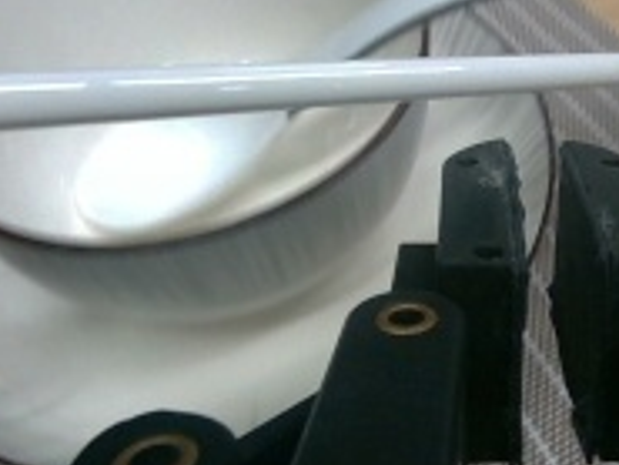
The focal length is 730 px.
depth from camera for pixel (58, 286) It's about 15.9 centimeters away.
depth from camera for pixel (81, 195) It's about 20.9 centimeters away.
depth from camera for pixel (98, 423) It's about 18.1 centimeters away.
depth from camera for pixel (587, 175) It's about 8.6 centimeters away.
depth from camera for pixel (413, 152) It's about 16.8 centimeters away.
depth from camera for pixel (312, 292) It's about 20.4 centimeters away.
